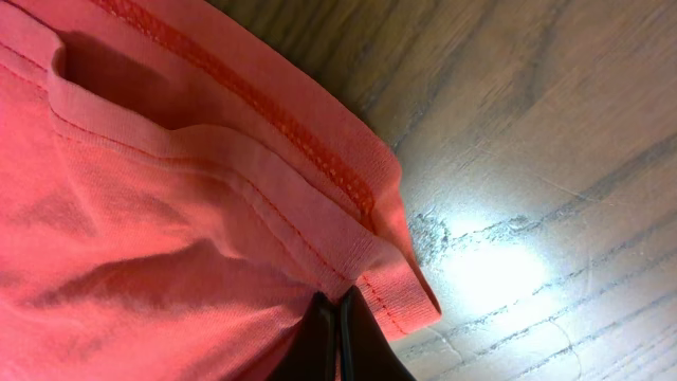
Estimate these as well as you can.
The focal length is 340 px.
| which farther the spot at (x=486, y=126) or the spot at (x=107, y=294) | the spot at (x=107, y=294) |
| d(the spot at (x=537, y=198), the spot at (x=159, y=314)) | 5 inches |
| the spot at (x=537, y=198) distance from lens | 4 inches |
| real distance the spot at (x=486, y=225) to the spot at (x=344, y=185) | 2 inches |
